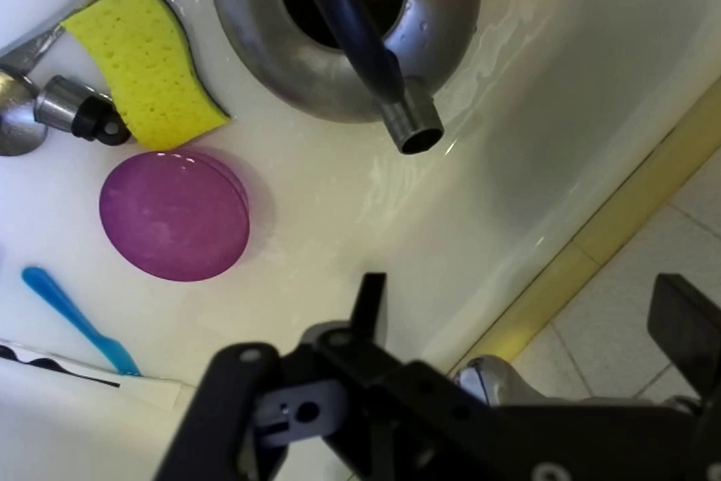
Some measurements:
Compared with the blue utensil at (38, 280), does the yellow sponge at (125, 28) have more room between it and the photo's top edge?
no

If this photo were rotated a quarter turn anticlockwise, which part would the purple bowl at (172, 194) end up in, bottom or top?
bottom

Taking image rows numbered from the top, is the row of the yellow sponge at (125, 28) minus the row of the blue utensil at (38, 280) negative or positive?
negative

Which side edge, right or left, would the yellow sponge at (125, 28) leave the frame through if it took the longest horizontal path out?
right

